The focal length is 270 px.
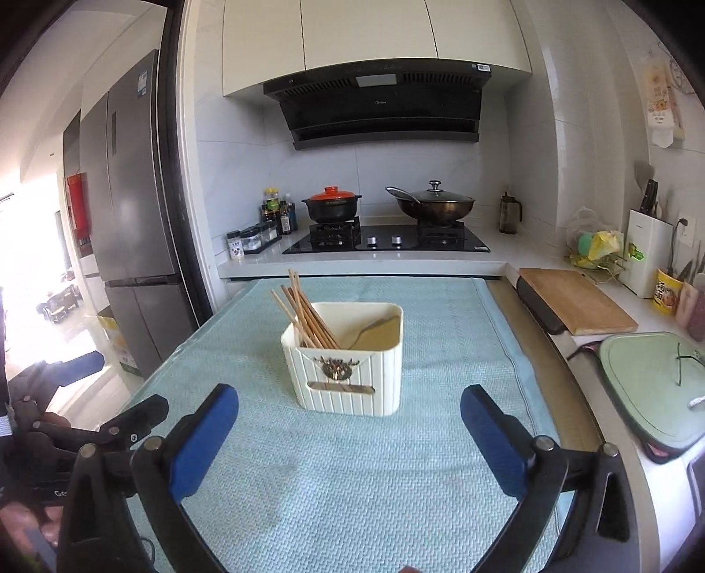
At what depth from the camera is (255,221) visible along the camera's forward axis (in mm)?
1219

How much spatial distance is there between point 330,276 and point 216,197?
565 millimetres

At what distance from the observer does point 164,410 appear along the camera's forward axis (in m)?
0.13

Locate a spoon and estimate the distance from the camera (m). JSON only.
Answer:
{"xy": [379, 323], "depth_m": 0.422}

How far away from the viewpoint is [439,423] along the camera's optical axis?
1.148 ft

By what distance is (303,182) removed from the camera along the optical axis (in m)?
1.30

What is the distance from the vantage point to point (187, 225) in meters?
0.82

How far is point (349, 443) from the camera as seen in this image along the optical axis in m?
0.34

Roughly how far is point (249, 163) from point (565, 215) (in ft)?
4.42

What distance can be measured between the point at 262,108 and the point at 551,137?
1.36m

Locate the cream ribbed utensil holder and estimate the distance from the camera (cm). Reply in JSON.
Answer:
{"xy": [353, 375], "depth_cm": 34.2}

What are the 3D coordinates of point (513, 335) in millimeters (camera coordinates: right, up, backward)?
(361, -67, -509)

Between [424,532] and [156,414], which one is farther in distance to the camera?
[424,532]

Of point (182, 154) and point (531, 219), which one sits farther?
point (531, 219)

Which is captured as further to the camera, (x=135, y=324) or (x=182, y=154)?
(x=135, y=324)

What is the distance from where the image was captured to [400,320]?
0.38 metres

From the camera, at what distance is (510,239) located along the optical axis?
96.8 centimetres

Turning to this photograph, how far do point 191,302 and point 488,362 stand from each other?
1059 mm

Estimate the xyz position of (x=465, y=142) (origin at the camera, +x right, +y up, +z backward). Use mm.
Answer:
(569, 786, -1047)
